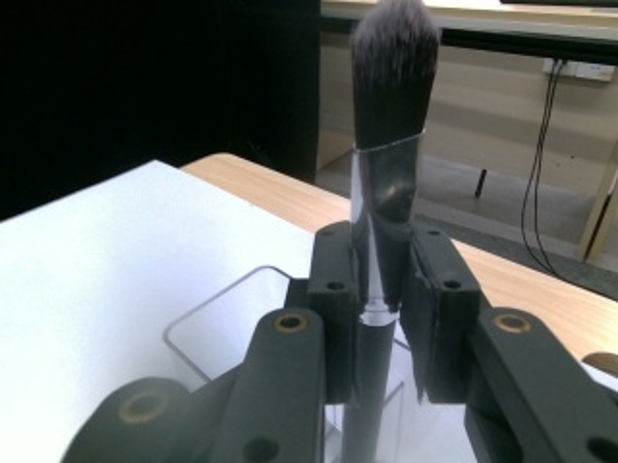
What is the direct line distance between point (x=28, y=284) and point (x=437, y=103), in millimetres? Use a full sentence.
The distance from point (x=28, y=284) to point (x=437, y=103) is 1299 millimeters.
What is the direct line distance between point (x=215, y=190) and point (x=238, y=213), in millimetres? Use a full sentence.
The distance from point (x=215, y=190) to point (x=238, y=213) is 62 millimeters.
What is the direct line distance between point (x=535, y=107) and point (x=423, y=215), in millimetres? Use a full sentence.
The distance from point (x=535, y=107) to point (x=423, y=215) is 613 millimeters.
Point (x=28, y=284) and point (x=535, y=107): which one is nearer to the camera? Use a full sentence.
Of point (x=28, y=284) and point (x=535, y=107), nearest the camera position is point (x=28, y=284).
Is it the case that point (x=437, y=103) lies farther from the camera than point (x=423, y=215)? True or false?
false
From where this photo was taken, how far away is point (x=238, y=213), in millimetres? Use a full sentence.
Point (x=238, y=213) sits 440 millimeters from the camera.
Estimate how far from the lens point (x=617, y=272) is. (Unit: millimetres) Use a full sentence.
Point (x=617, y=272) lies at roughly 1283 millimeters from the camera.
